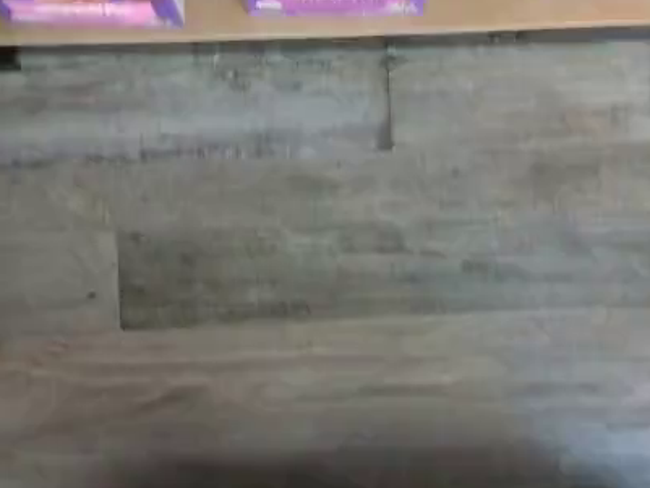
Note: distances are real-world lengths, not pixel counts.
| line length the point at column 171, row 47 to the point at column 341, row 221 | 8 in |
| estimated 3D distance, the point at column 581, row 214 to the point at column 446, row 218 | 4 in |
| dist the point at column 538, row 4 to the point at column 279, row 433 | 16 in |
